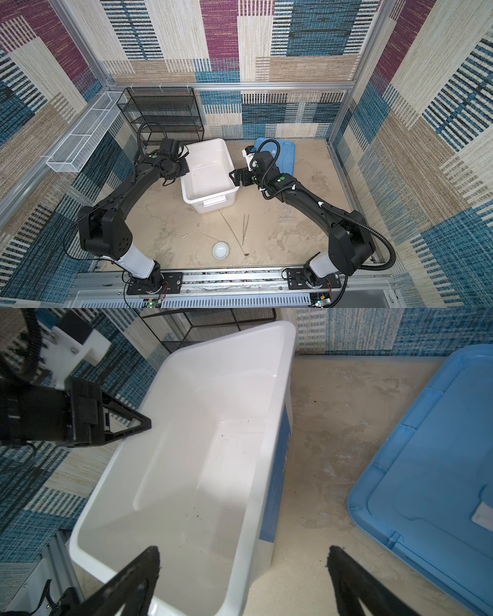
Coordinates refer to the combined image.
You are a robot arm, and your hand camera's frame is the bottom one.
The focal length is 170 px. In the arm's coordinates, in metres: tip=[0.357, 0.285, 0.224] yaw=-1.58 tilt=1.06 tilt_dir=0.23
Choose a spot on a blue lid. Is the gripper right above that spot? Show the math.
Blue lid: at (427, 468)
Going straight down, the gripper lands at: (296, 566)
Offset right in the picture ≈ 0.196 m
Offset up in the picture ≈ 0.108 m
Picture right, in the arm's axes = (cos(yaw), sin(yaw)) = (cos(-1.58), sin(-1.58)) = (-0.009, -1.000)
Picture up, in the arm's axes = (-sin(yaw), cos(yaw)) = (1.000, -0.009)
Move = offset right · picture right + offset up · picture up = 0.196 · (-0.009, -1.000) + 0.108 · (1.000, -0.009) = (0.106, -0.197) m
Goal = tip + move = (0.357, 0.285) + (0.106, -0.197) = (0.463, 0.088) m
Distance to move = √(0.106² + (-0.197)²) = 0.224 m
Lined up (within 0.02 m)? 0.224 ≥ 0.02, so no
